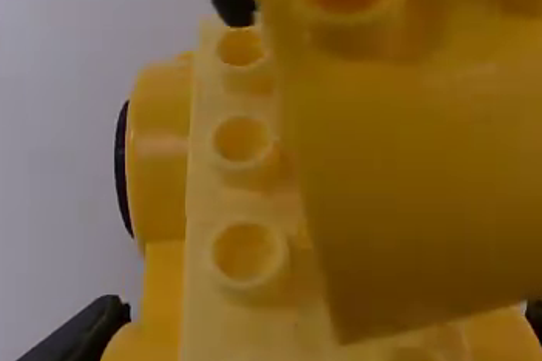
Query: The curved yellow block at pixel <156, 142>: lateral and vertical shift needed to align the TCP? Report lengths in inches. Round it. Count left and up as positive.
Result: +1, +1
